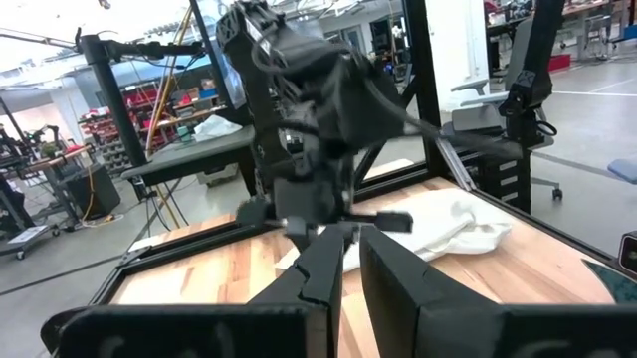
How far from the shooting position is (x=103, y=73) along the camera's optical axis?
34.49 inches

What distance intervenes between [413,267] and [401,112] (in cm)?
22.1

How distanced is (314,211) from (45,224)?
4.331 m

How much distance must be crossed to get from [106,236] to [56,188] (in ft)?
2.740

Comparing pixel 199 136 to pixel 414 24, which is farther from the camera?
pixel 199 136

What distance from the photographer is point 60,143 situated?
3546 mm

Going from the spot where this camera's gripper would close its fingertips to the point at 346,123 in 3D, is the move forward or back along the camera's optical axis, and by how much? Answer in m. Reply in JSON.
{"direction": "forward", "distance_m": 0.155}

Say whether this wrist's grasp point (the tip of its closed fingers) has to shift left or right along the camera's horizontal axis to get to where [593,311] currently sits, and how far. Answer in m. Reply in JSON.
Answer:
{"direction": "right", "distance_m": 0.020}

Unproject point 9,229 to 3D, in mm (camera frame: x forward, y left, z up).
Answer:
(3323, 3246, -495)

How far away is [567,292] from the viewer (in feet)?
1.207

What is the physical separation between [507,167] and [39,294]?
3.030 meters

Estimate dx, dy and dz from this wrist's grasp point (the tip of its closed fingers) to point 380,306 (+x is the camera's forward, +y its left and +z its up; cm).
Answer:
(-3.1, -0.4, -1.2)

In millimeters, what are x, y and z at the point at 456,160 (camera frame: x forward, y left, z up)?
(700, -294, 46)

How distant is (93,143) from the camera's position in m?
3.623

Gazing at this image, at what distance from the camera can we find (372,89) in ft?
0.879

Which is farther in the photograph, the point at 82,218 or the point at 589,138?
the point at 82,218

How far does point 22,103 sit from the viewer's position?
364.4 centimetres

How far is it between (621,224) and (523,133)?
1.371 metres

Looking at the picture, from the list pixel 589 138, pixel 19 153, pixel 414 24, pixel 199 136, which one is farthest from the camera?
pixel 19 153

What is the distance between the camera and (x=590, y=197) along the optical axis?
1901mm

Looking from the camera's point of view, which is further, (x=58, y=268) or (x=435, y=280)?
(x=58, y=268)

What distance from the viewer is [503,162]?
2.557 feet

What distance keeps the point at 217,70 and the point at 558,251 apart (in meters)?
0.917

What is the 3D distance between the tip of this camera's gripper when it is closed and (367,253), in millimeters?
21

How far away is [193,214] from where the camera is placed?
9.545 feet

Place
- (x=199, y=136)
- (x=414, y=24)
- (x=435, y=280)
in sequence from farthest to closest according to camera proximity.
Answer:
(x=199, y=136), (x=414, y=24), (x=435, y=280)

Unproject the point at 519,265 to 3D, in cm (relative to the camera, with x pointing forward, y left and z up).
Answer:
(42.9, -26.5, -11.2)
